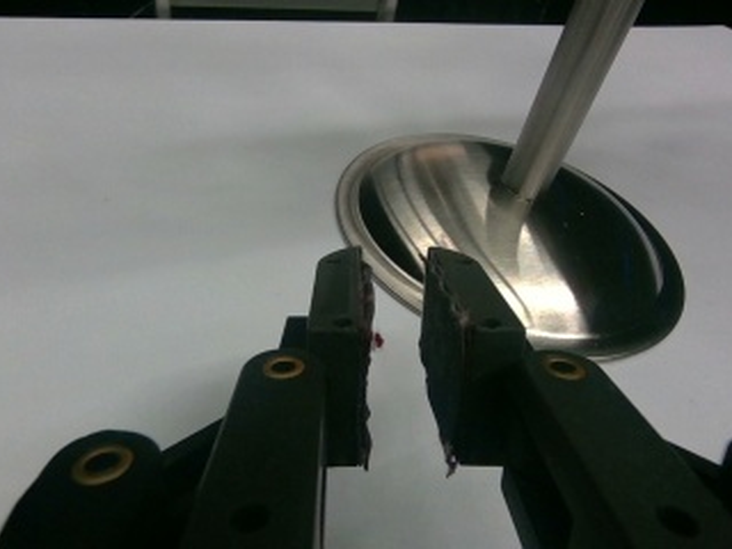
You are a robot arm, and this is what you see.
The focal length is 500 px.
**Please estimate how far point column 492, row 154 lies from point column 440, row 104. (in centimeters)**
~6.8 cm

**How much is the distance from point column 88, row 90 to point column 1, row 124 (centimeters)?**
~4.8 cm

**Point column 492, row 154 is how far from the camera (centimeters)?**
~25.2 cm

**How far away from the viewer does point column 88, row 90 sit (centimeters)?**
~24.4 cm

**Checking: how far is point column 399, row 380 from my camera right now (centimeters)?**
~14.8 cm

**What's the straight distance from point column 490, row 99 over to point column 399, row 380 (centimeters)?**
~23.6 cm

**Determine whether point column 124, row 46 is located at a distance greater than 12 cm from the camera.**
Yes

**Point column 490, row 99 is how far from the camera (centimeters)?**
~32.1 cm

